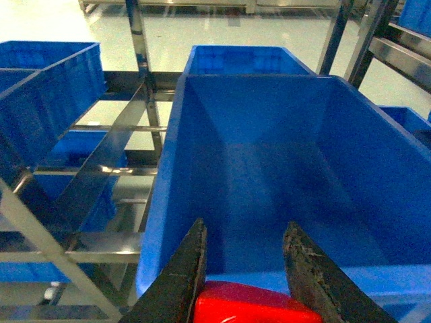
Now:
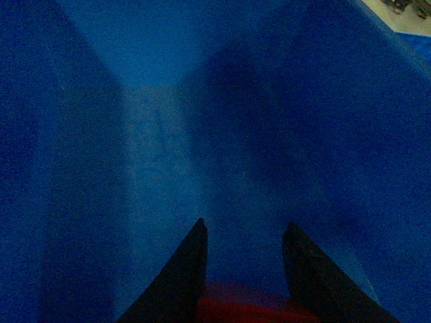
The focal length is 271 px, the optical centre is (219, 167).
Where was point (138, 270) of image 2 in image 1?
[233, 221]
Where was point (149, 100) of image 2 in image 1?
[239, 148]
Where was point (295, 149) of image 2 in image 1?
[330, 175]
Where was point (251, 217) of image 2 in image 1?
[298, 206]
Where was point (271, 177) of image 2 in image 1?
[312, 188]
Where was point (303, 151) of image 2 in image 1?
[336, 176]
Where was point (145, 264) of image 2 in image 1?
[237, 219]
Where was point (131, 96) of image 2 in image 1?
[229, 146]
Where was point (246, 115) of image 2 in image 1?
[298, 157]
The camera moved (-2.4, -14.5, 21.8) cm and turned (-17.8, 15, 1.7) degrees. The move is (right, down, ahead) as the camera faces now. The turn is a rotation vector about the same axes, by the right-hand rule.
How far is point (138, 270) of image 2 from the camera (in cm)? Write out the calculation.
Same point in image 1: (233, 221)
Lens distortion: small
Without the rotation = (233, 221) rotated by (17.8, -15, -1.7) degrees = (161, 136)
Disparity in y = 136 - 270 = -134 px
Pixels from centre = 136 - 167 = -31 px
Depth = (focal length * move down - pixels from centre * move ahead) / disparity = (271 * (-14.5) - (-31) * 21.8) / (-134) = (-3929.5 - (-675.8)) / (-134) = -3253.7 / (-134) = 24.3 cm
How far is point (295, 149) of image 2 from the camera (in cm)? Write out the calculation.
Same point in image 1: (330, 175)
Lens distortion: small
Without the rotation = (330, 175) rotated by (17.8, -15, -1.7) degrees = (255, 88)
Disparity in y = 88 - 149 = -61 px
Pixels from centre = 88 - 167 = -79 px
Depth = (focal length * move down - pixels from centre * move ahead) / disparity = (271 * (-14.5) - (-79) * 21.8) / (-61) = (-3929.5 - (-1722.2)) / (-61) = -2207.3 / (-61) = 36.2 cm
